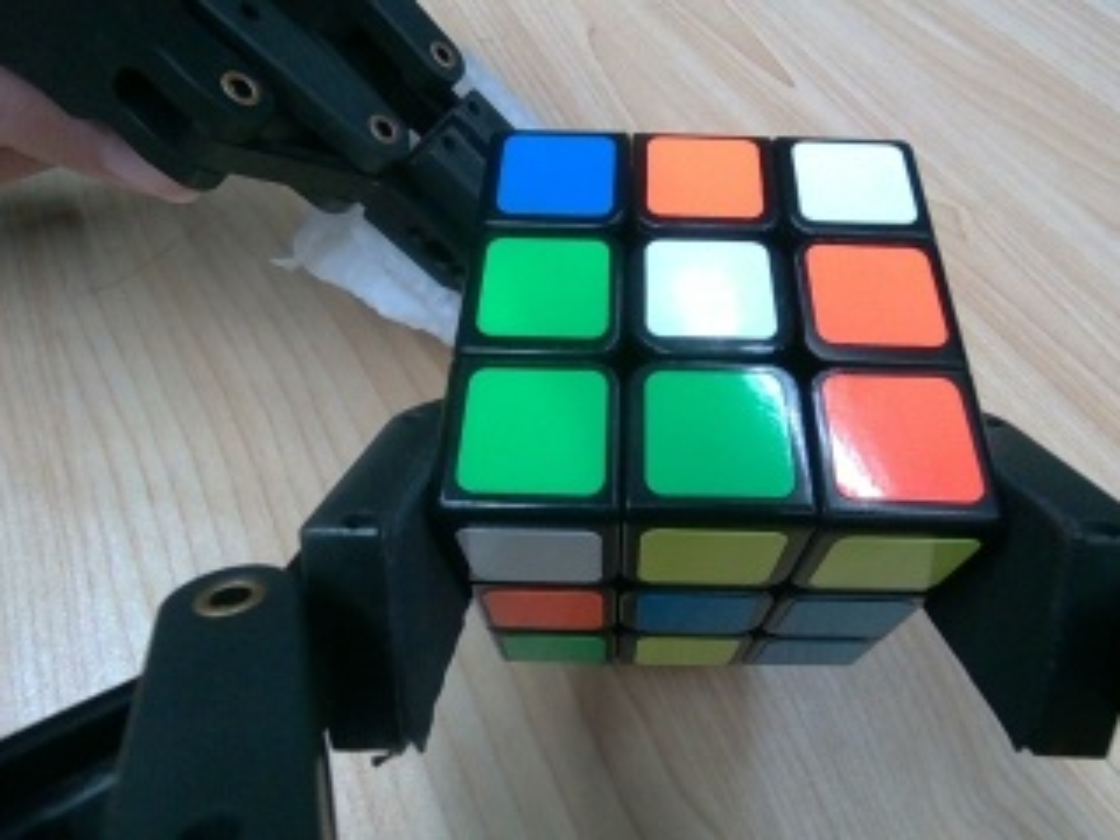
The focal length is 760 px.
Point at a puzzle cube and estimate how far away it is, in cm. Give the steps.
Pixel: (715, 498)
Edge pixels: (448, 394), (973, 407)
Apparent span = sqrt((973 - 448)^2 + (407 - 394)^2) = 525 px
Actual span: about 4.9 cm
Depth = focal length * actual span / apparent span = 760 * 4.9 / 525 = 7.1 cm
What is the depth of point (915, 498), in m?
0.066
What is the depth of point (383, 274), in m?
0.149
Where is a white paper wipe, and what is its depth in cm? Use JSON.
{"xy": [344, 253], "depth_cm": 14.9}
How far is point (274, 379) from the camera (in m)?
0.176
